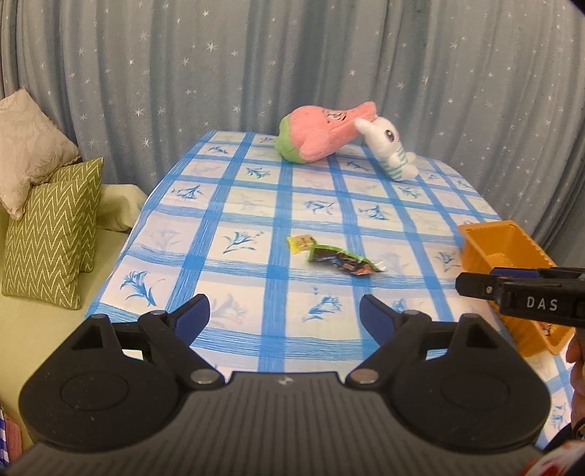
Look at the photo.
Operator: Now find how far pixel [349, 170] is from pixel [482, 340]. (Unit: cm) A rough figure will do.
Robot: About 61 centimetres.
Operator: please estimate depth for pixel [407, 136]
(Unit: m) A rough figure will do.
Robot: Maybe 0.79 metres.
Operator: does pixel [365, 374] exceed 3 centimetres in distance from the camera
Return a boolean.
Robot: True
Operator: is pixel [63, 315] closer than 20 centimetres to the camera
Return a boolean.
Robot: False
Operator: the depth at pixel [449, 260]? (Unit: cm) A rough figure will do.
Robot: Pixel [449, 260] sits about 42 centimetres away.
